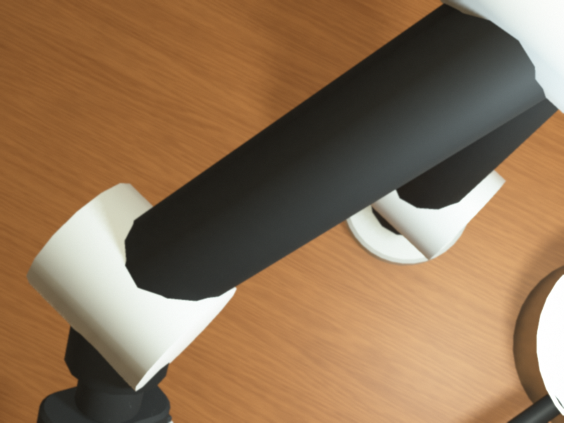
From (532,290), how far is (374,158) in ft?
1.710

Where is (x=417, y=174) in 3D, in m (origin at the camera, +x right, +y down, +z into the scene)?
(0.082, -0.022, 0.596)

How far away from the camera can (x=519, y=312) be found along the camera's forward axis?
1043 mm

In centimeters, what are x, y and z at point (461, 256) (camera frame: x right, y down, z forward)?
(19.3, 4.8, 105.3)

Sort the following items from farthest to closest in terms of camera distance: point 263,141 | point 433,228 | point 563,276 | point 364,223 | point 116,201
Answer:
point 364,223, point 563,276, point 433,228, point 116,201, point 263,141

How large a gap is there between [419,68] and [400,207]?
0.337 metres

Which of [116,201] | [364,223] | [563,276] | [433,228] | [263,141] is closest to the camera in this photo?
[263,141]

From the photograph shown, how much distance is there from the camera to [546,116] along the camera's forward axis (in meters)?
0.629

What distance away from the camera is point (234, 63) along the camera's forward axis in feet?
3.559

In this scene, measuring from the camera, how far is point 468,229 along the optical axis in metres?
1.057

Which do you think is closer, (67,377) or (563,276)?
(563,276)

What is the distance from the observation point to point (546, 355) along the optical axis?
1033 mm

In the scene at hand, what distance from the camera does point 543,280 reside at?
3.382 feet

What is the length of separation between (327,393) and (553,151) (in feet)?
1.178

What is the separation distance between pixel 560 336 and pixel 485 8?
597 millimetres

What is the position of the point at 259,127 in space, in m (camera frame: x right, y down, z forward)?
(-0.024, -0.092, 1.074)

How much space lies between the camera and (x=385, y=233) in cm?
102.2

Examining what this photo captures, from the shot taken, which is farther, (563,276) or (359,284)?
(359,284)

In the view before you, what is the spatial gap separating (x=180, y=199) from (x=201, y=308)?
77mm

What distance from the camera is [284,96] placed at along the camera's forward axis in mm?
1079

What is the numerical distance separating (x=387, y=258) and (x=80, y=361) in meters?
0.407

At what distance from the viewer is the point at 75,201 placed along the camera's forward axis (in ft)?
3.490

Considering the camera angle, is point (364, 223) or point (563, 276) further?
point (364, 223)
